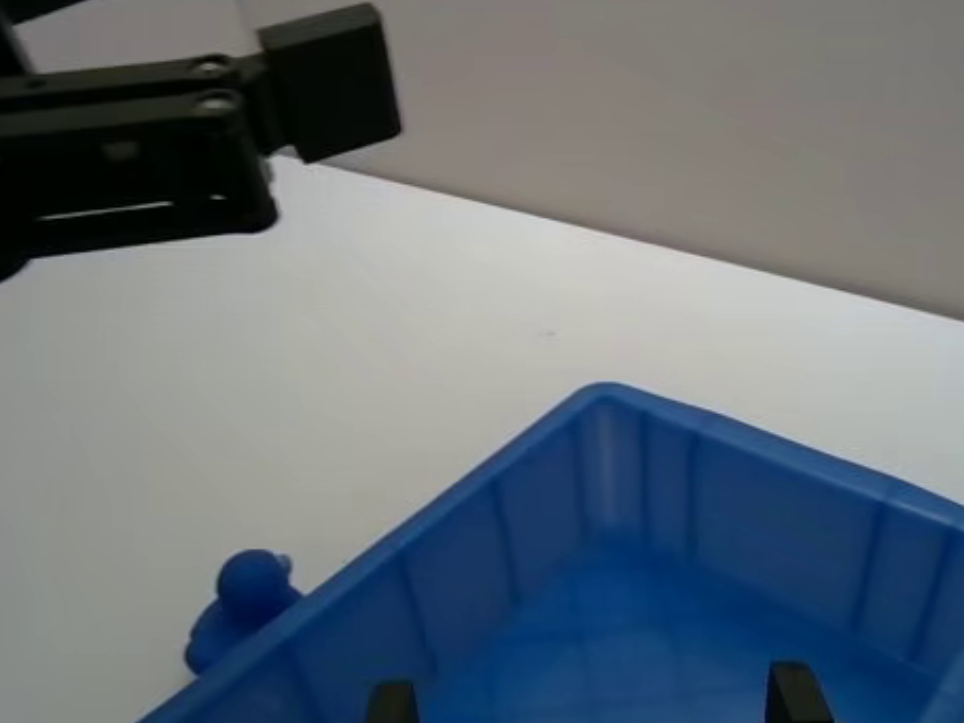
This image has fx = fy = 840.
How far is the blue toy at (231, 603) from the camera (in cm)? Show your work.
Real size ≈ 5.0 cm
Endpoints: (188, 637), (289, 559)
Apparent size = sqrt((289 - 188)^2 + (637 - 559)^2) = 128 px
Depth = focal length * real size / apparent size = 840 * 5.0 / 128 = 32.8 cm
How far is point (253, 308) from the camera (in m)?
0.570
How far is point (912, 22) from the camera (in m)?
0.431
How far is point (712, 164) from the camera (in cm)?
54.5
